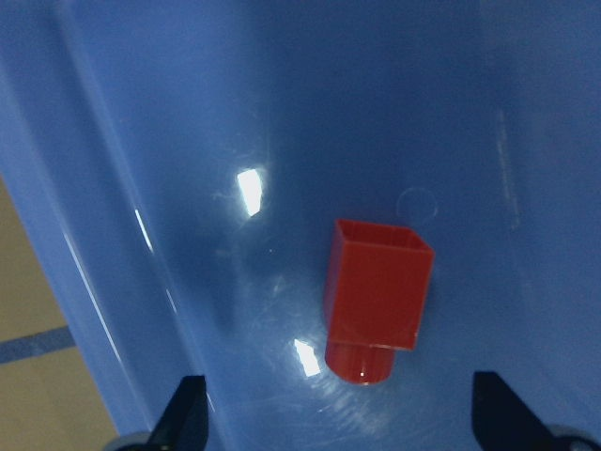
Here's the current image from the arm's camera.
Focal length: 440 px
Which has the larger distance to the camera, point (x=82, y=345) or point (x=163, y=272)?
point (x=163, y=272)
how far between point (x=163, y=272) and point (x=527, y=134)
I need it in inches. Round it.
6
Distance of point (x=208, y=334) from the lens? I need it in inches. Round it.
7
Give an estimate of the distance between point (x=208, y=334) and point (x=428, y=302). I need it in inches. Round it.
4
is the camera less than 20 inches away from point (x=267, y=247)
Answer yes or no.
yes
How far off is point (x=232, y=147) from whoever took this picture? I need it in inches. Round it.
6
Can you tell how far point (x=527, y=134) is from the camera? I need it in inches. Round it.
6
